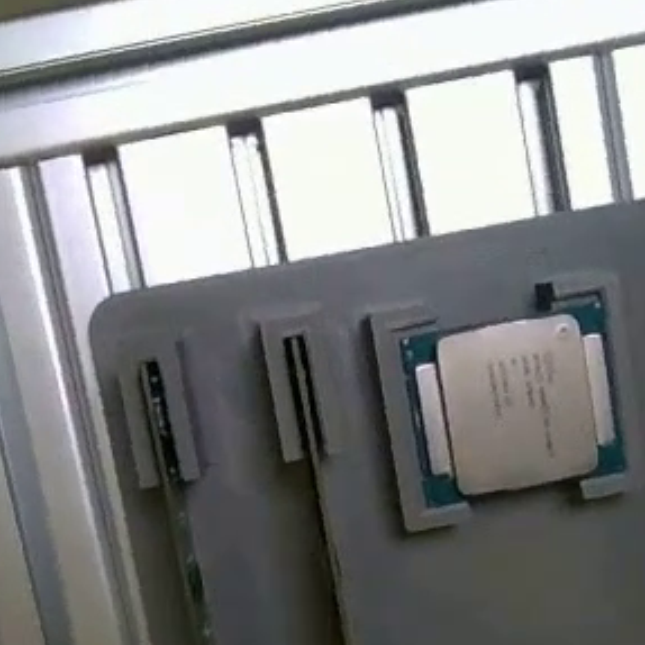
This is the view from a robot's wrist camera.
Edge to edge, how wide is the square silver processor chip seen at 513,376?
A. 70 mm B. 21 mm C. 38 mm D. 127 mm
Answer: C. 38 mm
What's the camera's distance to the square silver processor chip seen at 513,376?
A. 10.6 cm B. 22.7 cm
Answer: B. 22.7 cm
